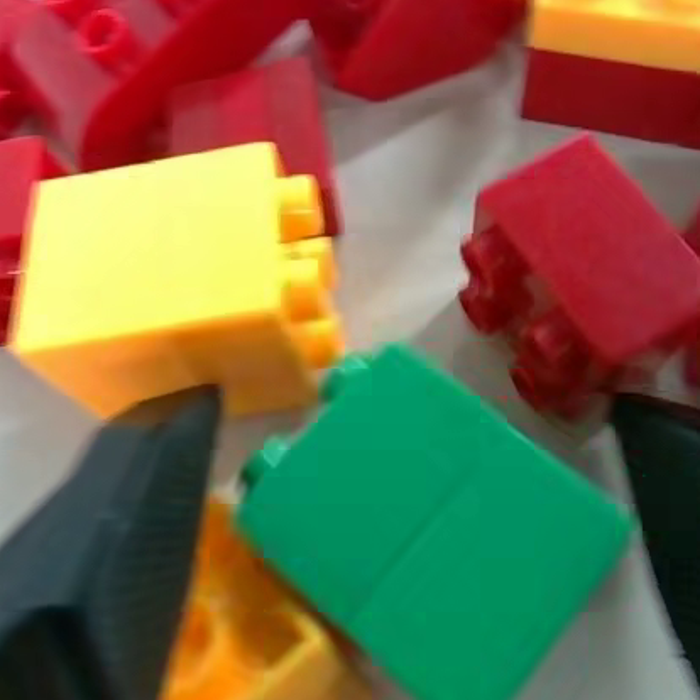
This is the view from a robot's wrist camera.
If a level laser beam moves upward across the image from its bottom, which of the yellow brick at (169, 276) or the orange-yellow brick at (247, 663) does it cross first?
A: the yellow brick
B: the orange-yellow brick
B
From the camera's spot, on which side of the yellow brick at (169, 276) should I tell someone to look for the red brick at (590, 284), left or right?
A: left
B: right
B
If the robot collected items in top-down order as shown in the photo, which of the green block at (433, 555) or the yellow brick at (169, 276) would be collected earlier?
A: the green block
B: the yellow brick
B
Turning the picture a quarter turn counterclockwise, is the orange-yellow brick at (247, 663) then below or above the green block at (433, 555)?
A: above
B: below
B
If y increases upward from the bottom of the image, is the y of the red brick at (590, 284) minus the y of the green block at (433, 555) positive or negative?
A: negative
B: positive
B
